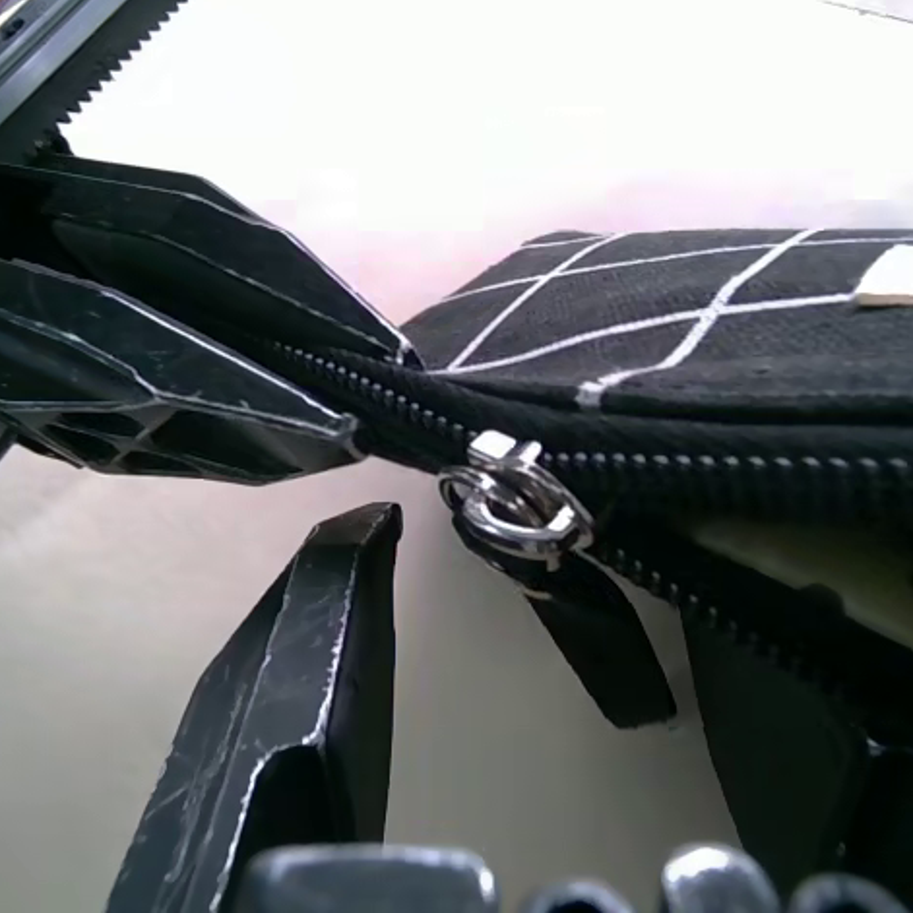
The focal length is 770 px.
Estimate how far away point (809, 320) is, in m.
0.078
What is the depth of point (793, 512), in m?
0.062
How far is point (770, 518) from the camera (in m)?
0.068
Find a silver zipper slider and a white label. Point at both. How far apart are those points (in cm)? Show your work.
Silver zipper slider: at (514, 506), depth ~ 7.2 cm
White label: at (912, 274), depth ~ 7.7 cm
Difference in the image plane ~ 4.7 cm
Depth difference = 7.7 - 7.2 = 0.5 cm
Total distance = sqrt(difference in the image plane**2 + depth difference**2) = sqrt(4.7**2 + 0.5**2) = 4.7 cm
